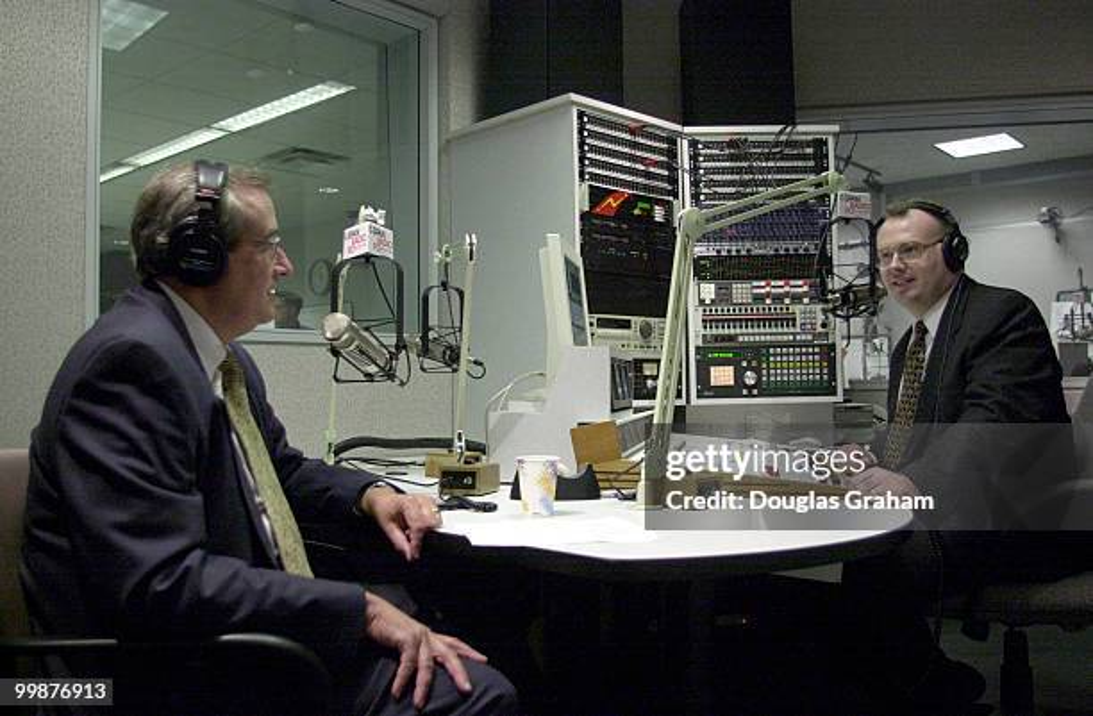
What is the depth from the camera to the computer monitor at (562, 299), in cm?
166.1
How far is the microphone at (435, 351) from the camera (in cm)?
219.1
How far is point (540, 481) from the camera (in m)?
1.33
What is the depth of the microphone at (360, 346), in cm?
180.3
